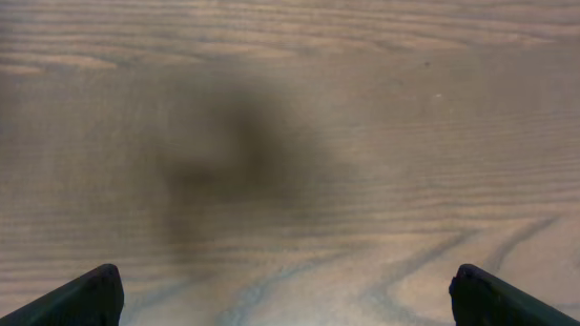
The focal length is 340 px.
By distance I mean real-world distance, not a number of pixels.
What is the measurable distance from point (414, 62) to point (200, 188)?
0.24 m

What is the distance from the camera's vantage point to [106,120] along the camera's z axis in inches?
11.00

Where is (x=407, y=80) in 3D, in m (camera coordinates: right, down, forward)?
(0.113, -0.079, 0.331)

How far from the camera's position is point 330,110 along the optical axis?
309 mm

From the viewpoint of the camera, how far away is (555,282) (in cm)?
28.5

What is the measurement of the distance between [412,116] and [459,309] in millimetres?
253

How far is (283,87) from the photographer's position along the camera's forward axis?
0.31m

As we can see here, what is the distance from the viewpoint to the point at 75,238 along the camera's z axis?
248 mm

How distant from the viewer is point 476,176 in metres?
0.31

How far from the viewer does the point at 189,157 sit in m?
0.28

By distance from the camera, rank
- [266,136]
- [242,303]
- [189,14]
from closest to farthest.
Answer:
[242,303] < [266,136] < [189,14]

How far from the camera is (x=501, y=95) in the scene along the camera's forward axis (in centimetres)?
33.9

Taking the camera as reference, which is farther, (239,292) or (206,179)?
(206,179)

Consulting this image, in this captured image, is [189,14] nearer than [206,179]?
No

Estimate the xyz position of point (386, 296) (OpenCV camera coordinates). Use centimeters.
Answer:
(7.4, 10.3, 26.4)

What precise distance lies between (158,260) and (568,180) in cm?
36.7

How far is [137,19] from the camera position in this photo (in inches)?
12.37

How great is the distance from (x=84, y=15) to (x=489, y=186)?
399 millimetres

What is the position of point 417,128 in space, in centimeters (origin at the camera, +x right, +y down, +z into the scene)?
(11.7, -3.1, 31.5)

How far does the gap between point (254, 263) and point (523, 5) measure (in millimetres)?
402

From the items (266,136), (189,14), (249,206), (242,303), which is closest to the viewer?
(242,303)

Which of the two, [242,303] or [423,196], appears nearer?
[242,303]

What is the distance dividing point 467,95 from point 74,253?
14.45 inches
